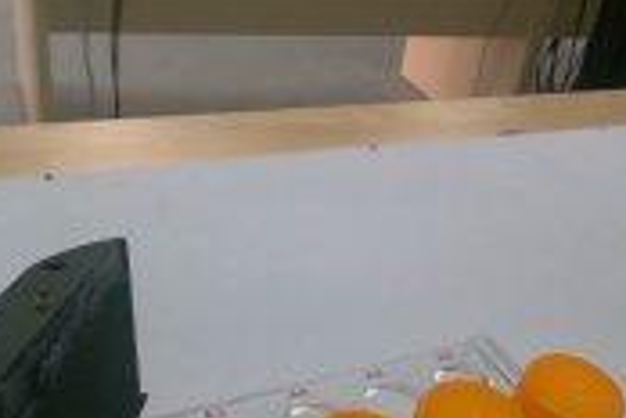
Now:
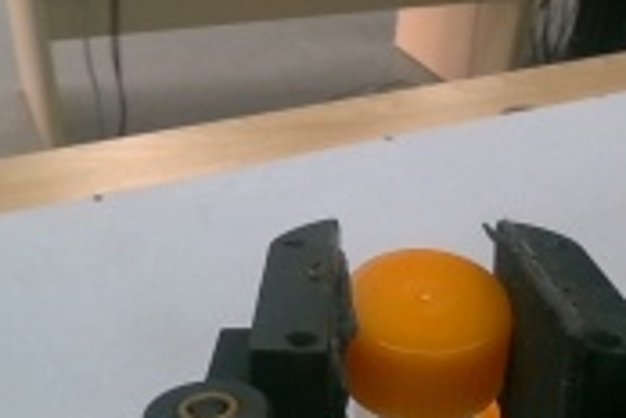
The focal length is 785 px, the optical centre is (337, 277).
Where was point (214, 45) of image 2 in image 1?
[218, 56]
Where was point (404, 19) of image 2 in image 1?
[412, 48]
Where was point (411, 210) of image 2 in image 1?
[388, 223]
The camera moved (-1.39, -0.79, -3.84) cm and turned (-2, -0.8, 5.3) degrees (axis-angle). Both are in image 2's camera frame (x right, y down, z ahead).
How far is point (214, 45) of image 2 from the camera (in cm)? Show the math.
Same point in image 1: (218, 56)
Lens distortion: small
Without the rotation = (218, 56) rotated by (2, 0.8, -5.3) degrees = (207, 38)
Shift in x = 207 - 214 = -7 px, too small to triangulate
Estimated depth ≈ 241.7 cm
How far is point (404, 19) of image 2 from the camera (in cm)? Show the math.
Same point in image 1: (412, 48)
Lens distortion: small
Without the rotation = (412, 48) rotated by (2, 0.8, -5.3) degrees = (401, 11)
Shift in y = 11 - 19 = -8 px, too small to triangulate
Estimated depth ≈ 246.5 cm
